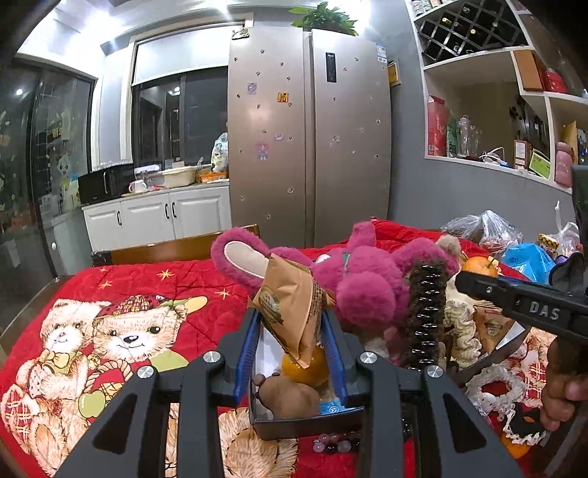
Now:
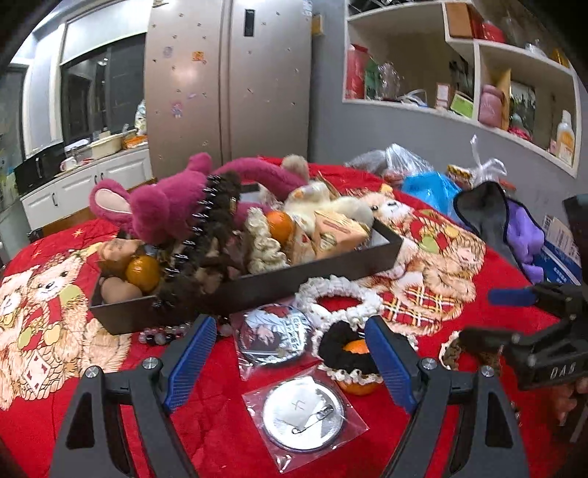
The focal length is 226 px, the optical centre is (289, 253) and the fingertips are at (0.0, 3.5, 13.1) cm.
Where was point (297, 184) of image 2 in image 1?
[454, 267]
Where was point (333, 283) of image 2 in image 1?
[494, 371]
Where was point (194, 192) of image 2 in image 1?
[398, 279]
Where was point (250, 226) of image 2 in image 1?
[460, 324]
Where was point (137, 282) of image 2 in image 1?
[302, 379]
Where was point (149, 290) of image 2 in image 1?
[319, 387]
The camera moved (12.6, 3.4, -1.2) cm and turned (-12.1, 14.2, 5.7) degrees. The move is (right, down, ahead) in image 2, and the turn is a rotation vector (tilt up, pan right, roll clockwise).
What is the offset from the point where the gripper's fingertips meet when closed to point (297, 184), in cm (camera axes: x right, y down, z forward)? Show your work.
Match in image 1: (454, 267)
Lens distortion: too large to triangulate
Estimated depth ~ 26.6 cm
Right of the camera ~ 1.0 cm
Down from the camera ~ -8.5 cm
Offset = (right, down, depth) - fingertips = (1.0, -8.5, 26.6) - (0.0, 3.5, 13.1) = (1.0, -12.0, 13.5) cm
Between the fingers? no
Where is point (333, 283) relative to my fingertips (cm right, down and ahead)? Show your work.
Match in image 1: (494, 371)
Lens distortion: too large to triangulate
Estimated depth ~ 19.8 cm
Right of the camera = (x - centre x) * depth / focal length = (333 - 289) * 19.8 / 226 = 3.9 cm
Down from the camera = (y - centre y) * depth / focal length = (283 - 253) * 19.8 / 226 = 2.6 cm
Offset = (right, down, depth) - fingertips = (3.9, 2.6, 19.8) - (0.0, 3.5, 13.1) = (3.9, -0.9, 6.7) cm
Between the fingers? no
